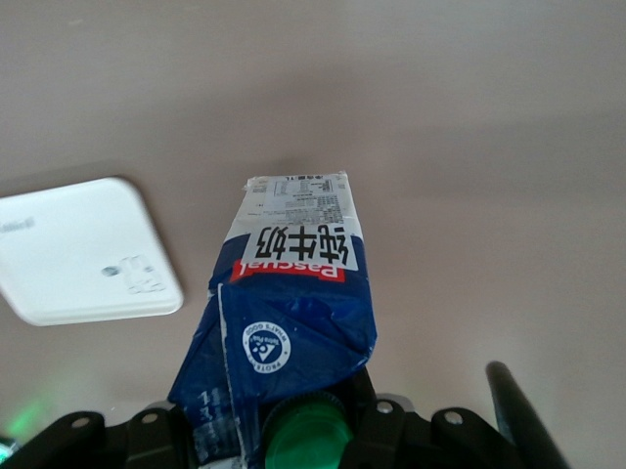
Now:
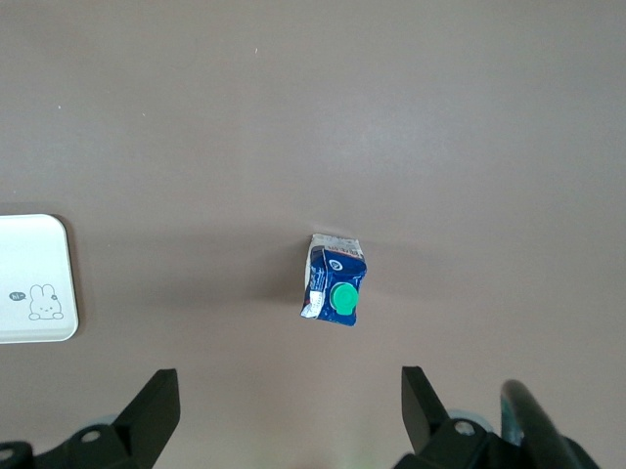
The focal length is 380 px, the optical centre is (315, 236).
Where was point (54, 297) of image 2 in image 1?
[148, 269]
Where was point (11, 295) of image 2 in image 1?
[104, 270]
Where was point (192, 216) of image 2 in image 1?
[291, 151]
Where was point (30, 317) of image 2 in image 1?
[130, 290]
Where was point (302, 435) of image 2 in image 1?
[455, 389]
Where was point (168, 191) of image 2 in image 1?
[252, 119]
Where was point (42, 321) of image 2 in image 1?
[144, 294]
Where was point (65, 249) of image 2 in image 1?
[143, 215]
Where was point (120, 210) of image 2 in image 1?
[195, 156]
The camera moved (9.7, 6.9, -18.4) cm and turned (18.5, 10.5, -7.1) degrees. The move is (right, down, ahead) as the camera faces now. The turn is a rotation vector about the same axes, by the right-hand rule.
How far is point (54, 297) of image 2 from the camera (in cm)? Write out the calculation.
In image 1: (148, 269)
Lens distortion: small
With the camera's turn undone = (148, 269) rotated by (-18.5, -10.5, 7.1) degrees = (26, 382)
Disparity in y = 382 - 297 = 85 px
Pixels from centre = 382 - 236 = 146 px
Depth = (focal length * move down - pixels from centre * move ahead) / disparity = (380 * 6.9 - 146 * (-18.4)) / 85 = (2622 - (-2686.4)) / 85 = 5308.4 / 85 = 62.5 cm
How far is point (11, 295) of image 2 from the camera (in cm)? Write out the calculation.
In image 1: (104, 270)
Lens distortion: small
With the camera's turn undone = (104, 270) rotated by (-18.5, -10.5, 7.1) degrees = (-34, 378)
Disparity in y = 378 - 295 = 83 px
Pixels from centre = 378 - 236 = 142 px
Depth = (focal length * move down - pixels from centre * move ahead) / disparity = (380 * 6.9 - 142 * (-18.4)) / 83 = (2622 - (-2612.8)) / 83 = 5234.8 / 83 = 63.1 cm
